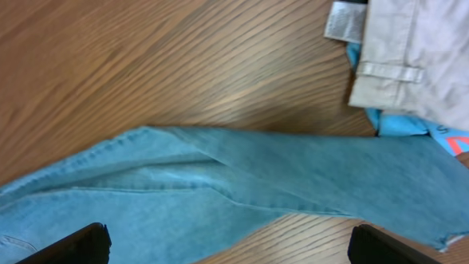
(1) Lateral offset direction of the denim at (184, 187) relative to the TCP: left or right? Answer in a sentence.
Solution: The denim at (184, 187) is positioned to the gripper's left.
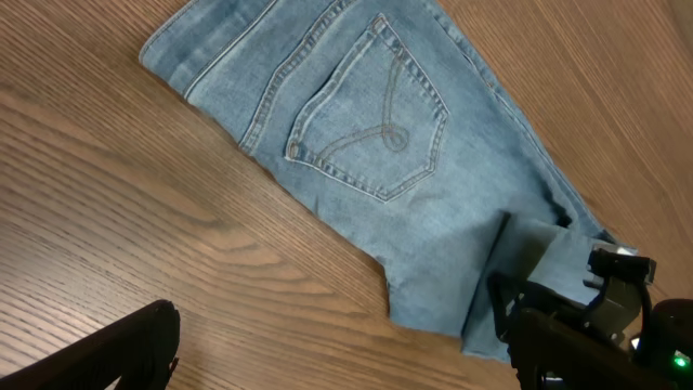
(2) Lateral offset direction of the back pocket at (369, 125) relative to the TCP: left or right? Answer in a sentence.
Solution: The back pocket at (369, 125) is positioned to the gripper's right.
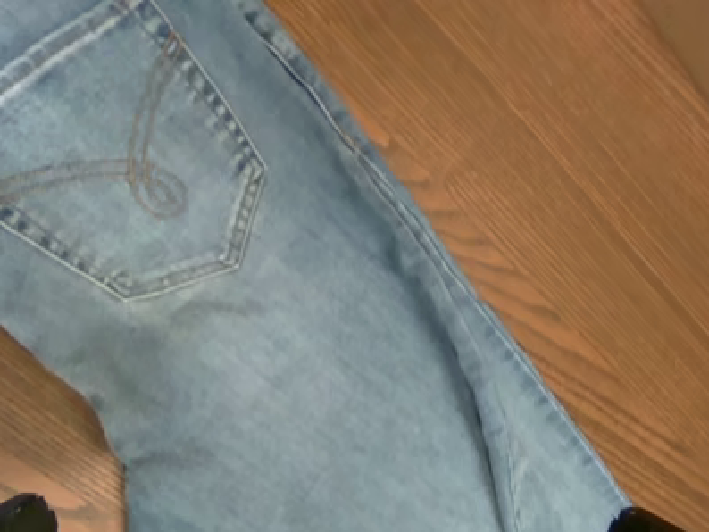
(3) Lateral offset direction of the back pocket at (95, 149) relative to the TCP: left or right? Answer in a sentence.
Solution: The back pocket at (95, 149) is positioned to the gripper's left.
